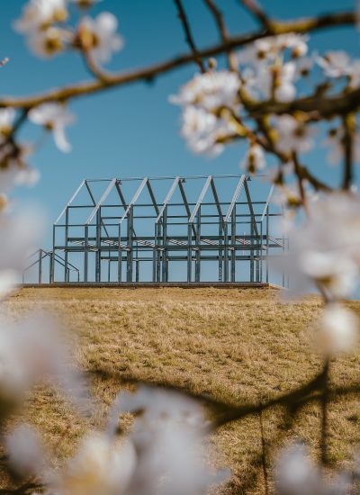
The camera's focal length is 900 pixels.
Q: Please estimate how far the tree branch at pixel (348, 150) lies from the thin twig at pixel (325, 413). A rough figure will do.
A: roughly 0.16 metres
Q: Which is farther away in this picture, the tree branch at pixel (348, 150) or the point at (348, 267)?
A: The tree branch at pixel (348, 150), it's more distant.
Q: 0.68 metres: is the thin twig at pixel (325, 413) farther than that from the camera? Write 1 for yes and 0 for no.
A: 0
Q: I'm trying to tell which is farther from the camera, the point at (261, 128) or the point at (39, 346).
A: Farther: the point at (261, 128)
Q: How far back from the lens is the point at (225, 134)? A rough figure will do.
A: Its depth is about 0.58 metres.
Q: how far is the point at (348, 267) from the point at (261, 128) in real life
A rough figure will do.
A: Estimated: 0.16 metres.
Q: If I drew a straight line from the point at (39, 346) to the point at (225, 134), how long would it be? A rough figure will do.
A: Straight line: 0.21 metres.
